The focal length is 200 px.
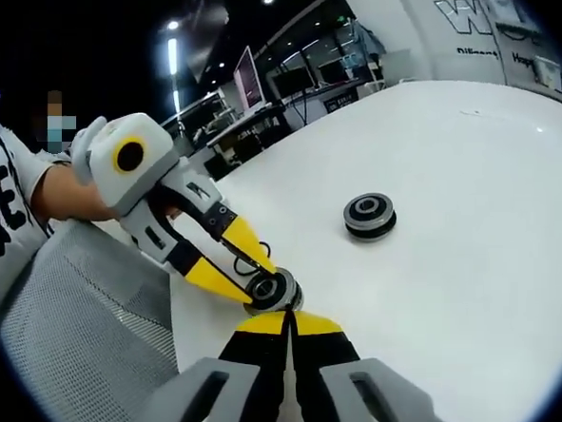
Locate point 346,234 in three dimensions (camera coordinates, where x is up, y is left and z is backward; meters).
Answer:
(-0.020, -0.056, -0.164)

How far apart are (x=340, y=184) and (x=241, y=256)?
14.7 centimetres

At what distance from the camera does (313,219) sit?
20.4 centimetres

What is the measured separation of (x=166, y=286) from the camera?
0.24 m

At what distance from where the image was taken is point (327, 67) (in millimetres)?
2596

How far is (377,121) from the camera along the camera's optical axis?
37.1 centimetres

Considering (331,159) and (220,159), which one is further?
(220,159)

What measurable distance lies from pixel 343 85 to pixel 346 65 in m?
0.60

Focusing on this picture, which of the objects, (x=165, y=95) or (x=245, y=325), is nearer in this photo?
(x=245, y=325)

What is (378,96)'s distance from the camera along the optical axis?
1.972 ft

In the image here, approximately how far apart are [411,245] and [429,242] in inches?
0.57

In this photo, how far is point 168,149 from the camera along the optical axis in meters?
0.11

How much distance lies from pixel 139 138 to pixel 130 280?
0.21m

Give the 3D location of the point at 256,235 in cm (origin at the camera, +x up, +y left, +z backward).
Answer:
(-2.8, 2.8, -23.0)

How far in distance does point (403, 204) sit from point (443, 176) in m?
0.06

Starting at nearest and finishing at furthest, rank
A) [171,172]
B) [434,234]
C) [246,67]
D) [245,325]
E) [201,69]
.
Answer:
[245,325] < [434,234] < [171,172] < [246,67] < [201,69]

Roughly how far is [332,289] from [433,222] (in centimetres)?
9.5

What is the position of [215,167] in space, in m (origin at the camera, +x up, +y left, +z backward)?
(0.829, 1.247, -3.633)

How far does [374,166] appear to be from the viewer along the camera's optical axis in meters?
0.23

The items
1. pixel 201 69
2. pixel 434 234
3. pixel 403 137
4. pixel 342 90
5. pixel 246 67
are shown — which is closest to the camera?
pixel 434 234

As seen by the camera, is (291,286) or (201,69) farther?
(201,69)

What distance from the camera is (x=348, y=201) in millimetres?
199

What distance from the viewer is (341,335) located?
7.7 centimetres
